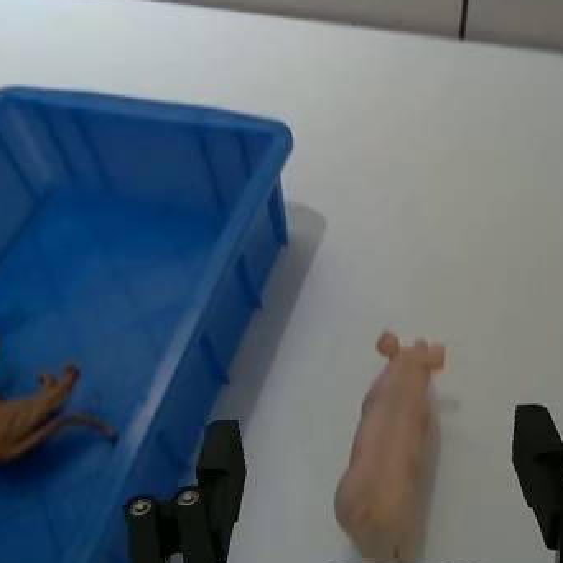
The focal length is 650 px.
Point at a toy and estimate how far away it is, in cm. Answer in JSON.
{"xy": [379, 489], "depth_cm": 24.5}
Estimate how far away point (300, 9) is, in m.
0.541
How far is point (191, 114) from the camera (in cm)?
34.5
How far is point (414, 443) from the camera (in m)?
0.261
